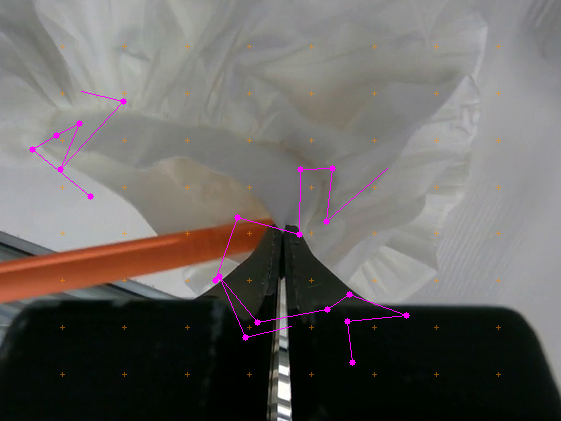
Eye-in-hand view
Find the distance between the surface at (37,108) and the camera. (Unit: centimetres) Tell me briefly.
About 30.2cm.
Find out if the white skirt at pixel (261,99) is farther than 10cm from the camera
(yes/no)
Yes
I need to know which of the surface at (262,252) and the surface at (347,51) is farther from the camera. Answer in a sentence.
The surface at (347,51) is further.
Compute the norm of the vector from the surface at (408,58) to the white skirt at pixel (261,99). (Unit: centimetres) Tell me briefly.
Roughly 12.9cm.
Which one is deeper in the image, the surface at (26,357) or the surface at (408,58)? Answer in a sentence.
It would be the surface at (408,58).
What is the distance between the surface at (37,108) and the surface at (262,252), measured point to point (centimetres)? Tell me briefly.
roughly 28.9cm
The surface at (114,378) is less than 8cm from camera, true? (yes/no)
Yes
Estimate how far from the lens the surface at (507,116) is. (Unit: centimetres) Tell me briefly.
About 29.6cm from the camera.
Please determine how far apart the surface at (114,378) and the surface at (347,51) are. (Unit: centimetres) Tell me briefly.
About 31.1cm, straight-line.
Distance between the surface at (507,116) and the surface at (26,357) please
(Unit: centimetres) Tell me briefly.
About 35.1cm apart.
